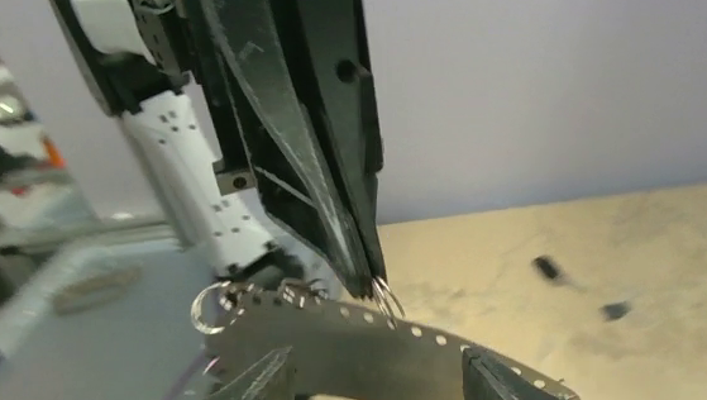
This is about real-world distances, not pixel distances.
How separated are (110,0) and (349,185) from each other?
346 mm

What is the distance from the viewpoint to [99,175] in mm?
1125

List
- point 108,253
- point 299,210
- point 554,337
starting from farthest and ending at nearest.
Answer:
point 108,253 > point 554,337 > point 299,210

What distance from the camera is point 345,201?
20.1 centimetres

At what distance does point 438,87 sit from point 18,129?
144.1 centimetres

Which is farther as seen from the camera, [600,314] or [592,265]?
[592,265]

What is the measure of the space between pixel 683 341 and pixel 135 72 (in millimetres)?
618

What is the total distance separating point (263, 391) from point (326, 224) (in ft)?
0.33

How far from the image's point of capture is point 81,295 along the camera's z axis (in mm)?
924

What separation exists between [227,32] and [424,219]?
71.4cm

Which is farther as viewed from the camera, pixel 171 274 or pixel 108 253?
pixel 108 253

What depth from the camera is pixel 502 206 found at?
855 millimetres

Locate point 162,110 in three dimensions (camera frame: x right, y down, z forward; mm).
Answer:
(-191, -89, 568)

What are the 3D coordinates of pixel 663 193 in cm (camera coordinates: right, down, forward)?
(44.4, -1.0, 75.9)

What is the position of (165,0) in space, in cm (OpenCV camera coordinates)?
(-11.0, -11.7, 33.4)

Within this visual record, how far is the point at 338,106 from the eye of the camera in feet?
0.68

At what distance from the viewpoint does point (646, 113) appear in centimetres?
74.4

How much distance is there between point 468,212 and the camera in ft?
2.85

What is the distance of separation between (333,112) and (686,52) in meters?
0.68

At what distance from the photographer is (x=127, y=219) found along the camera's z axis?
3.767ft

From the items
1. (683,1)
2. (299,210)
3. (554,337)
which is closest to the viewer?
(299,210)

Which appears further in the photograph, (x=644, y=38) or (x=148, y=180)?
(x=148, y=180)

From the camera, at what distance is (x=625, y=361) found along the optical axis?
54.3 cm
